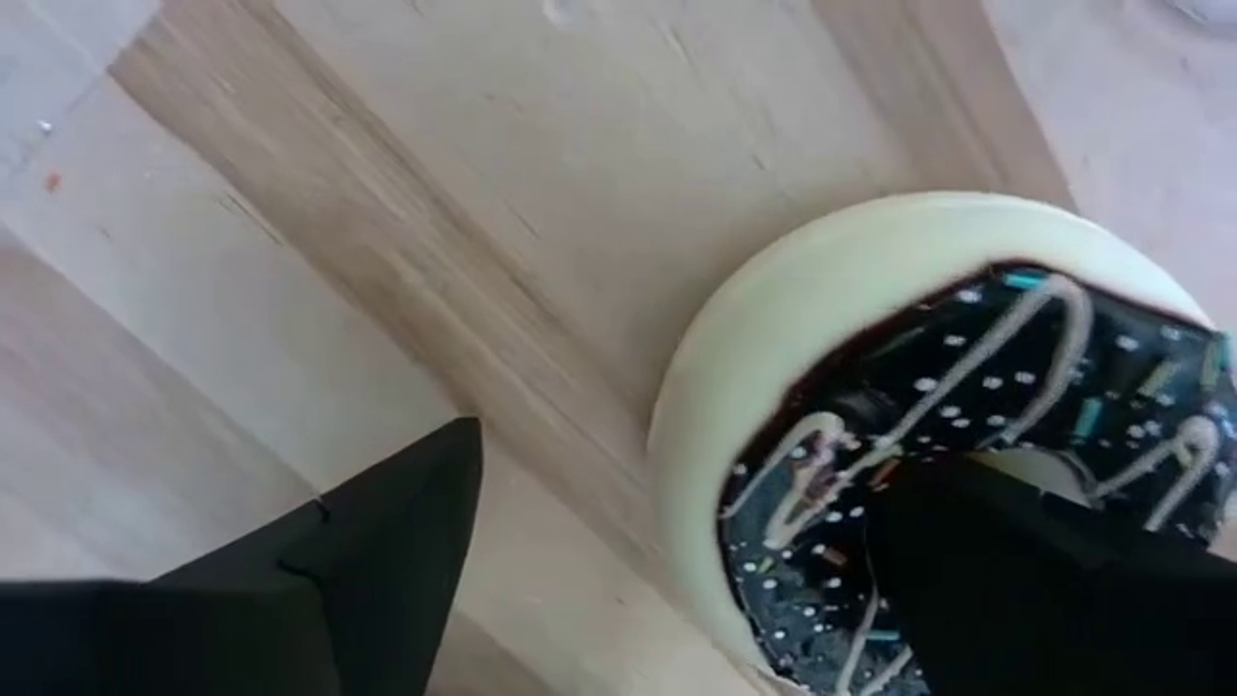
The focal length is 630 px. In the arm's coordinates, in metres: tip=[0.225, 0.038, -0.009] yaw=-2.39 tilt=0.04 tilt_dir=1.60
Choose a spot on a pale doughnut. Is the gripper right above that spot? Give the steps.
Pale doughnut: pixel (870, 368)
Spot straight below the gripper: (677, 450)
Error right in the picture ≈ 0.020 m
Error up in the picture ≈ 0.028 m
Picture right, in the arm's axes = (cos(yaw), sin(yaw)) = (cos(-2.39), sin(-2.39)) = (-0.731, -0.683)
Picture up, in the arm's axes = (-sin(yaw), cos(yaw)) = (0.683, -0.731)
Move = error right × picture right + error up × picture up = 0.020 × (-0.731, -0.683) + 0.028 × (0.683, -0.731) = (0.005, -0.034) m
Target = tip + move = (0.225, 0.038) + (0.005, -0.034) = (0.230, 0.004) m
Distance to move = √(0.005² + (-0.034)²) = 0.034 m
Lined up (within 0.02 m)? 0.034 ≥ 0.02, so no
